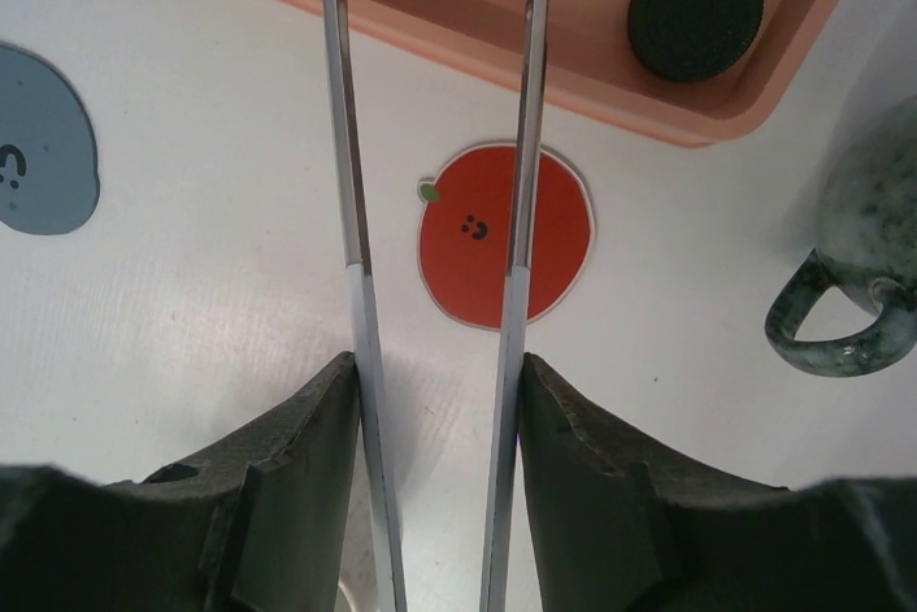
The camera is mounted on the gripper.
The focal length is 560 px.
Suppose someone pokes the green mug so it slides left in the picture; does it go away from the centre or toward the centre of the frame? Toward the centre.
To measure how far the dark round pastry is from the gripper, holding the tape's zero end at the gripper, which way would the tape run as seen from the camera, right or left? Right.
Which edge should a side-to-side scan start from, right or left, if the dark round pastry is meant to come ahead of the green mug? Left.
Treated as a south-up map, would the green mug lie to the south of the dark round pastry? No.
